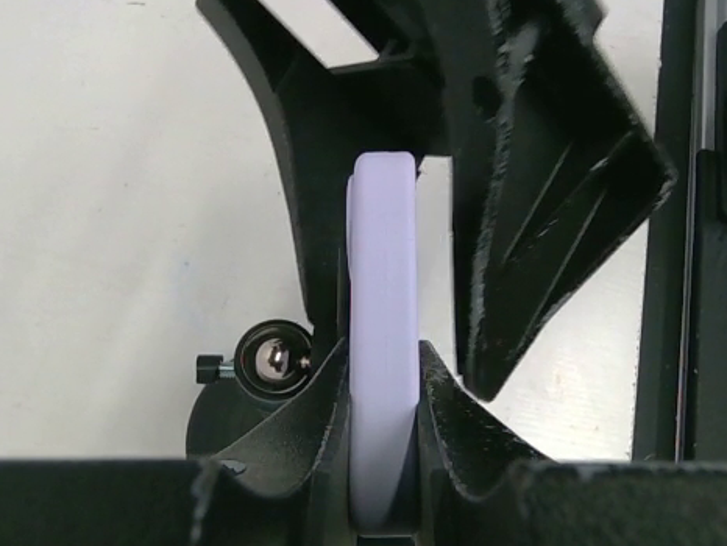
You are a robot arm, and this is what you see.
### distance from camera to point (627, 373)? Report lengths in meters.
approx. 0.390 meters

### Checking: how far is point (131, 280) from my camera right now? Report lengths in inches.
approx. 15.5 inches

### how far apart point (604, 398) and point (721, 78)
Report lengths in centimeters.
approx. 29.0 centimeters

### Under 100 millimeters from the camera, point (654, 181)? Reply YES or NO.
NO

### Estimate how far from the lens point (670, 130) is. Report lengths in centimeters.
approx. 47.1 centimeters

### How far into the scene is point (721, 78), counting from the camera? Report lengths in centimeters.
approx. 48.0 centimeters

